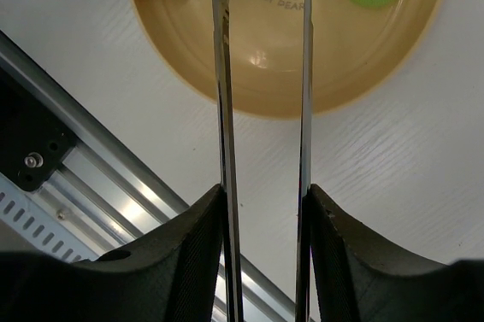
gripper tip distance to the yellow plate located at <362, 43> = 137 mm.
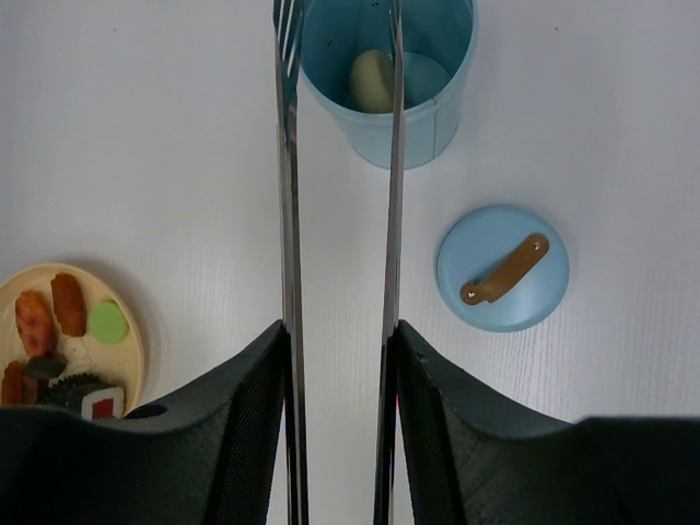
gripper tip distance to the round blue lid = 240 mm.
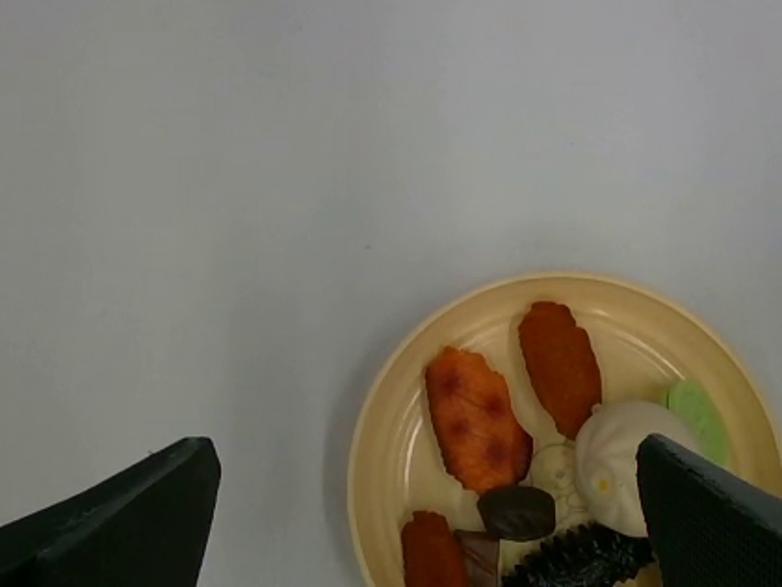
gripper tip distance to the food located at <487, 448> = 185 mm.
